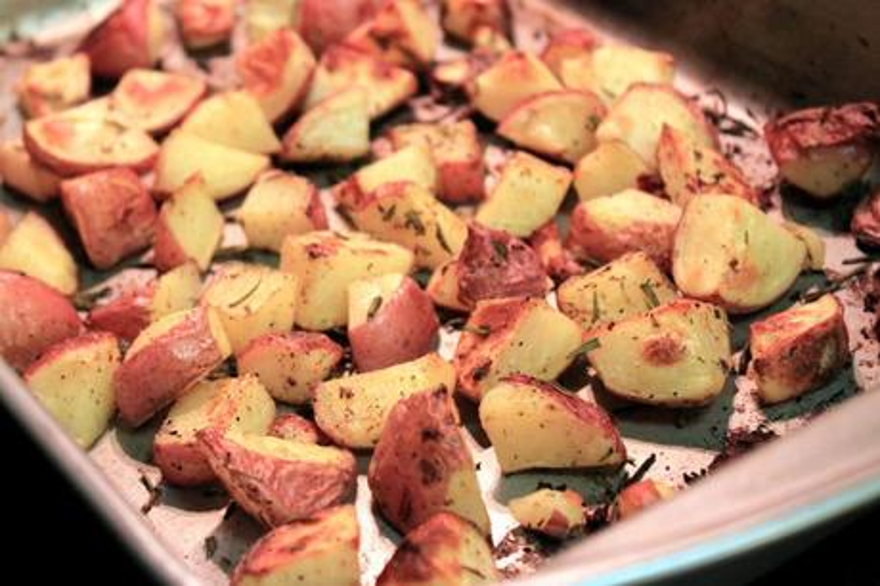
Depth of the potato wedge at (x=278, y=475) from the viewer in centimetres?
52.4

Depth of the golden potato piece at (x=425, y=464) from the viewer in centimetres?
51.7

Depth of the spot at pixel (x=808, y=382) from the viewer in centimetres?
56.9

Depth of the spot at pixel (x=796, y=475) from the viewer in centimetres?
44.6

